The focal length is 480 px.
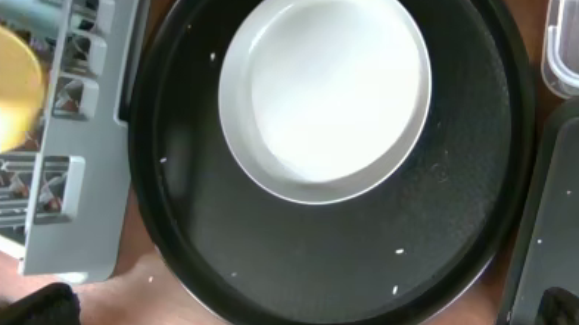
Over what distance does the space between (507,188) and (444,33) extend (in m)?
0.127

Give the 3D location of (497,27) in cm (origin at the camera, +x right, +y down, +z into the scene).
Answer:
(15.1, -9.8, 33.7)

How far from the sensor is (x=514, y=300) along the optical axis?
33.9 cm

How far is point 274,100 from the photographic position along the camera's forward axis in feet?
1.390

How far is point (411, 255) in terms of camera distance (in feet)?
1.218

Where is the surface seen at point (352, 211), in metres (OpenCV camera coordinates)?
(0.052, 0.039, 0.394)

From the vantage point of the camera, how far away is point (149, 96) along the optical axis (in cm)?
47.6

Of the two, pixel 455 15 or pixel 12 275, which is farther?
pixel 12 275

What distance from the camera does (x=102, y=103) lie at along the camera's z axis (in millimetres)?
454

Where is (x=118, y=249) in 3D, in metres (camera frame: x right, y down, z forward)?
(-0.178, 0.090, 0.509)

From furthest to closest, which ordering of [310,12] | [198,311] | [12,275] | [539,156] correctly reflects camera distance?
[12,275]
[198,311]
[310,12]
[539,156]

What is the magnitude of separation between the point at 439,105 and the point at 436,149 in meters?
0.034

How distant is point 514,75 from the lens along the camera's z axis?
33.3 cm

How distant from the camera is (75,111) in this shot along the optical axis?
0.445 metres

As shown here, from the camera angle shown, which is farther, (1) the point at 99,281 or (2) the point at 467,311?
(1) the point at 99,281

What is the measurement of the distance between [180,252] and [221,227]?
49 mm

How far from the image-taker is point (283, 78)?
16.54 inches

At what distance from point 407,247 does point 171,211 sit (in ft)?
0.760

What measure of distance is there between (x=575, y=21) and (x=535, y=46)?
1.17 inches

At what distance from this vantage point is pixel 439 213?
0.362m

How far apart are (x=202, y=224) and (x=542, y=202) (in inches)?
11.52

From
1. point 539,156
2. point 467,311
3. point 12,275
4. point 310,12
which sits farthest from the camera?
point 12,275

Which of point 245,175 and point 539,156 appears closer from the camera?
point 539,156
